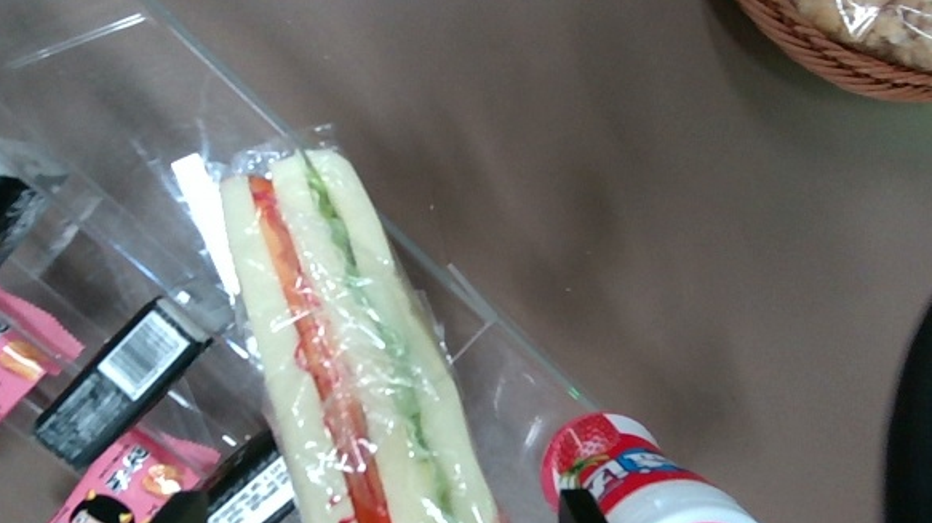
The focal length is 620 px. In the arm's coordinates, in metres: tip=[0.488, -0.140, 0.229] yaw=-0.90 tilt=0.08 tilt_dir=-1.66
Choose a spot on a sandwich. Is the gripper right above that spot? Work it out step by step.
Sandwich: pixel (349, 413)
Going straight down, the gripper lands at: (389, 497)
Gap right in the picture ≈ -0.010 m
Gap up in the picture ≈ 0.018 m
Picture right, in the arm's axes = (cos(yaw), sin(yaw)) = (cos(-0.90), sin(-0.90)) = (0.622, -0.783)
Picture up, in the arm's axes = (-sin(yaw), cos(yaw)) = (0.783, 0.622)
Move = gap right × picture right + gap up × picture up = -0.010 × (0.622, -0.783) + 0.018 × (0.783, 0.622) = (0.008, 0.019) m
New position = tip + move = (0.488, -0.140) + (0.008, 0.019) = (0.496, -0.121) m
Length of the move = √(0.008² + 0.019²) = 0.021 m
Lined up (within 0.02 m)? 0.021 ≥ 0.02, so no
